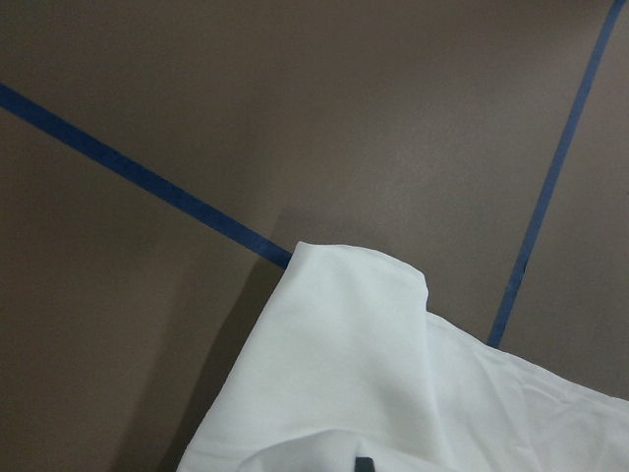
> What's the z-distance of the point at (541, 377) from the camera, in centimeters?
Roughly 29.4 centimeters
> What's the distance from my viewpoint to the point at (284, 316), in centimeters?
Roughly 23.3 centimeters
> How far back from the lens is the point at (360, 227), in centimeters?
Roughly 27.1 centimeters
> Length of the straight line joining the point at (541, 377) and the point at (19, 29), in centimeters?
Roughly 35.5 centimeters
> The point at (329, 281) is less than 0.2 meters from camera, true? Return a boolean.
False
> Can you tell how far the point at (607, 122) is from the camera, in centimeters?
Roughly 35.1 centimeters
